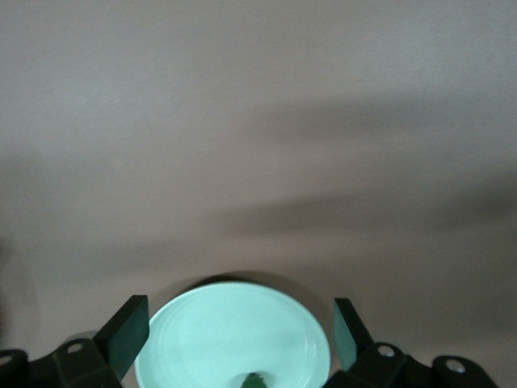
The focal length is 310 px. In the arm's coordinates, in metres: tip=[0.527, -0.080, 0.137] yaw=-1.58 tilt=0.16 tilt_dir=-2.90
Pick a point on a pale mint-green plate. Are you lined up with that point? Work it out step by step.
Pale mint-green plate: pixel (223, 331)
Spot straight below the gripper: (244, 226)
Gap right in the image ≈ -0.027 m
Gap up in the image ≈ -0.119 m
Image right, in the arm's axes = (cos(yaw), sin(yaw)) = (cos(-1.58), sin(-1.58)) = (-0.009, -1.000)
Image up, in the arm's axes = (-sin(yaw), cos(yaw)) = (1.000, -0.009)
Move = gap right × image right + gap up × image up = -0.027 × (-0.009, -1.000) + (-0.119) × (1.000, -0.009) = (-0.119, 0.028) m
New position = tip + move = (0.527, -0.080) + (-0.119, 0.028) = (0.408, -0.052) m
Distance to move = √((-0.119)² + 0.028²) = 0.122 m
Lined up (within 0.02 m)? 0.122 ≥ 0.02, so no
